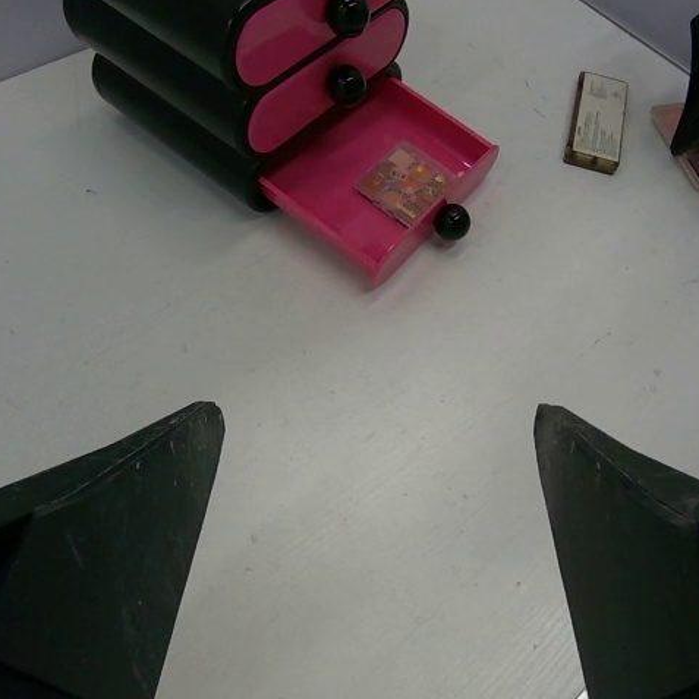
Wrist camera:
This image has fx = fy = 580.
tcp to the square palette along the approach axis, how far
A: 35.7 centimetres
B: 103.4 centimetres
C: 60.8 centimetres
A
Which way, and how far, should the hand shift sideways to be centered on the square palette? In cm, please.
right: 0.9 centimetres
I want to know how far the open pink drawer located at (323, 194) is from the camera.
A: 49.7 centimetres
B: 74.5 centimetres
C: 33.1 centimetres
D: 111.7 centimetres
A
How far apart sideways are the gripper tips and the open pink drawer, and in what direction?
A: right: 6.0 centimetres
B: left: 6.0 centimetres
B
